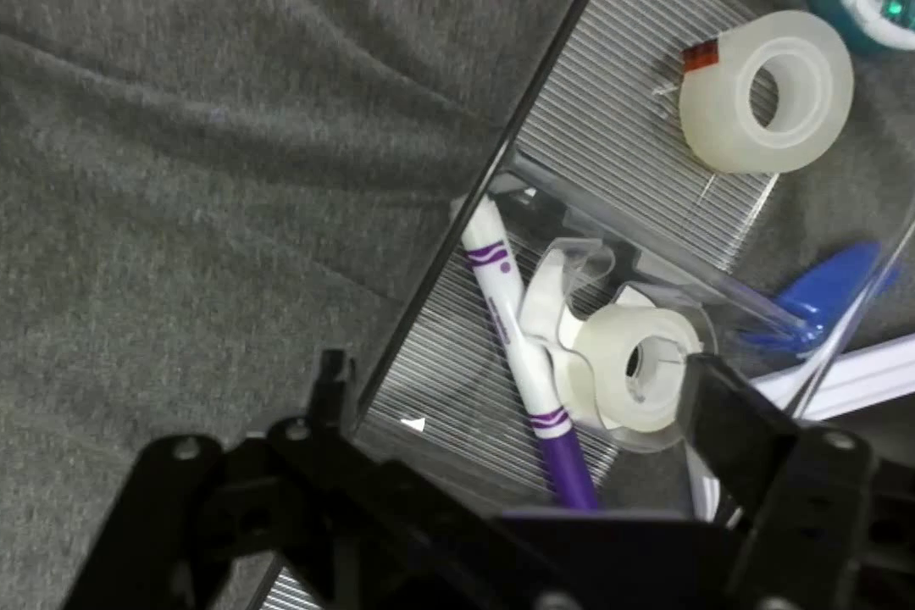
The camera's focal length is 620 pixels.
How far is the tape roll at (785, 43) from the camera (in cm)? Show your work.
Real size ≈ 6.0 cm
Opposite edges: (680, 91), (852, 91)
Apparent size = 852 − 680 = 172 px
Depth = focal length × real size / apparent size = 620 × 6.0 / 172 = 21.6 cm
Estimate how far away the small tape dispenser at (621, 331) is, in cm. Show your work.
Real size ≈ 6.0 cm
Opposite edges: (569, 412), (651, 285)
Apparent size = √((651 − 569)² + (412 − 285)²) = 151 px
Depth = focal length × real size / apparent size = 620 × 6.0 / 151 = 24.6 cm
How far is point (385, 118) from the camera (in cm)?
22.6
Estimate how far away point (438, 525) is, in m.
0.085
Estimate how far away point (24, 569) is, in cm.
23.7
